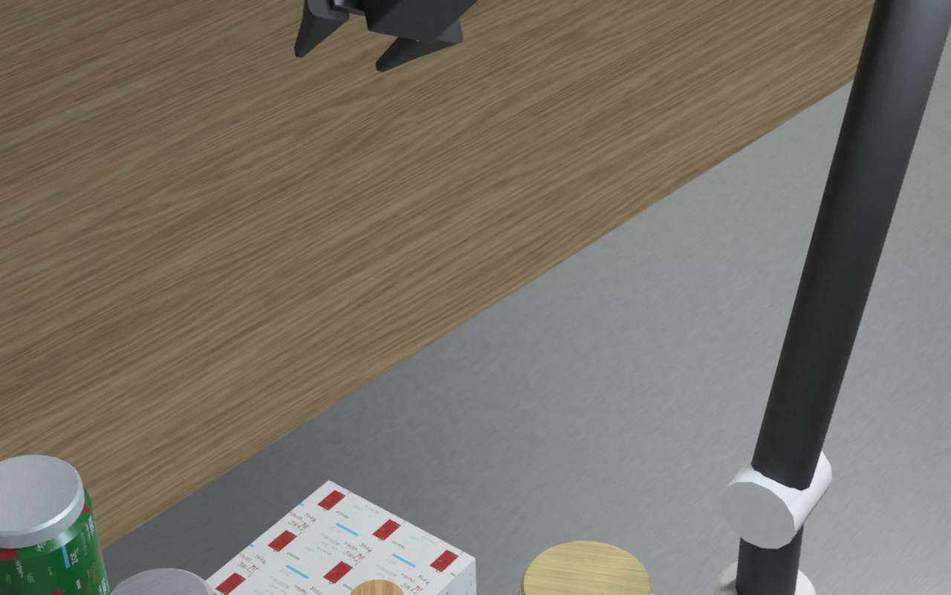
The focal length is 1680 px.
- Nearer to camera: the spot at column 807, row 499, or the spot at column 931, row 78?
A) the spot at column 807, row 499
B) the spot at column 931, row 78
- B) the spot at column 931, row 78
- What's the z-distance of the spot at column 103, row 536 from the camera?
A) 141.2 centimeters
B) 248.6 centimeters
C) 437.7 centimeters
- B) 248.6 centimeters
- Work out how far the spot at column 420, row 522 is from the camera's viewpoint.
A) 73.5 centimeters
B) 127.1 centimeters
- B) 127.1 centimeters
